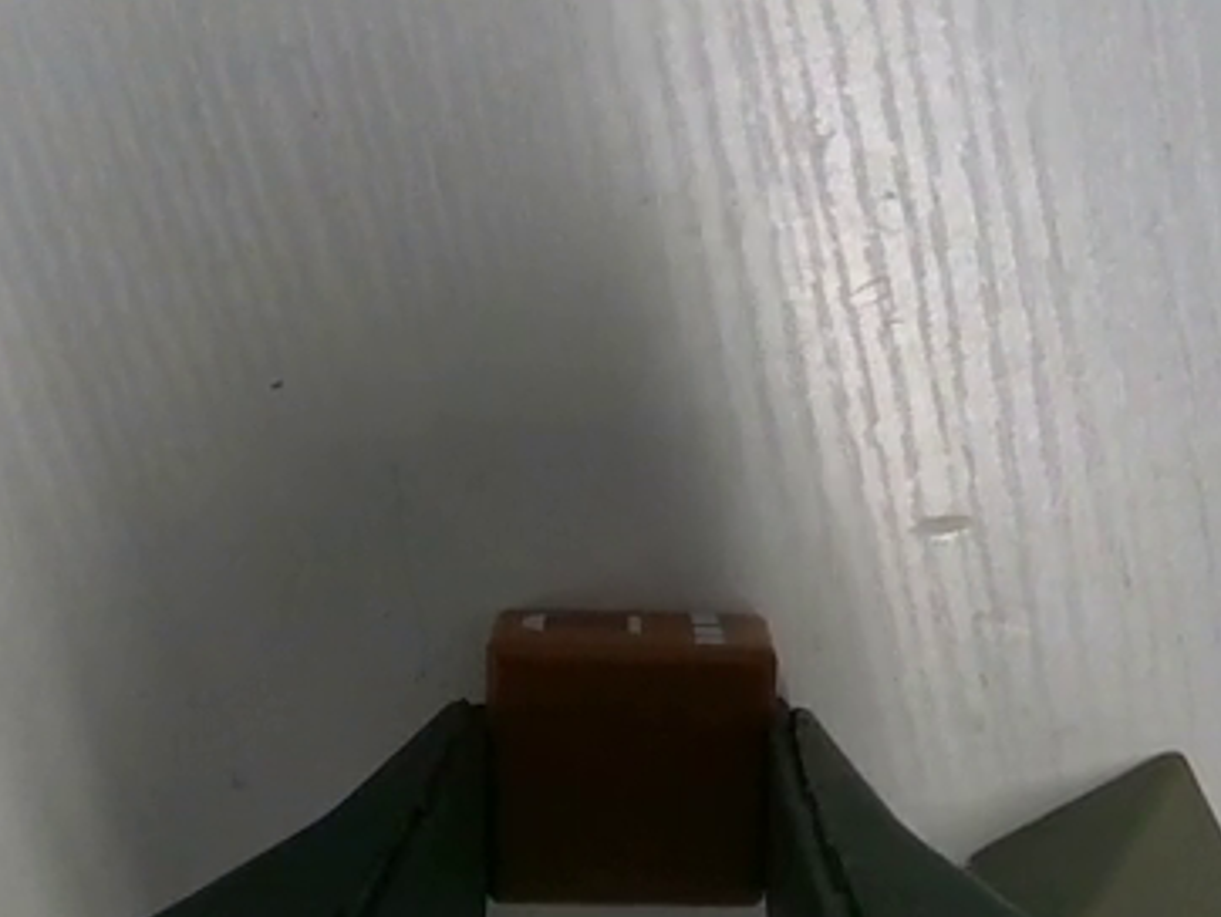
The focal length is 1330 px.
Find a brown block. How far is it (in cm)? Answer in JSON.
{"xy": [632, 719], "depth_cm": 13.7}
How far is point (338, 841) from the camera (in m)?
0.101
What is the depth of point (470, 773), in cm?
12.9
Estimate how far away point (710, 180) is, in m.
0.140
